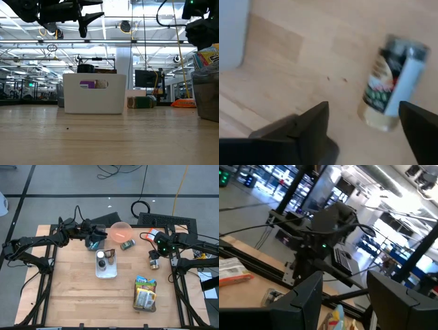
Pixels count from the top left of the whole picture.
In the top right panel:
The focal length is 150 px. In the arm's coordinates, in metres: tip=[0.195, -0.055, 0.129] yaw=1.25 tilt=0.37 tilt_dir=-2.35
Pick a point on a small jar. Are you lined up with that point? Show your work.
Small jar: at (393, 89)
Going straight down, the gripper lands at: (378, 85)
Error right in the picture ≈ 0.016 m
Error up in the picture ≈ -0.004 m
Picture right, in the arm's axes = (cos(yaw), sin(yaw)) = (cos(1.25), sin(1.25)) = (0.315, 0.949)
Picture up, in the arm's axes = (-sin(yaw), cos(yaw)) = (-0.949, 0.315)
Move = error right × picture right + error up × picture up = 0.016 × (0.315, 0.949) + (-0.004) × (-0.949, 0.315) = (0.009, 0.014) m
New position = tip + move = (0.195, -0.055) + (0.009, 0.014) = (0.204, -0.041) m
Length of the move = √(0.009² + 0.014²) = 0.017 m
Lined up (within 0.02 m)? 0.017 < 0.02, so yes
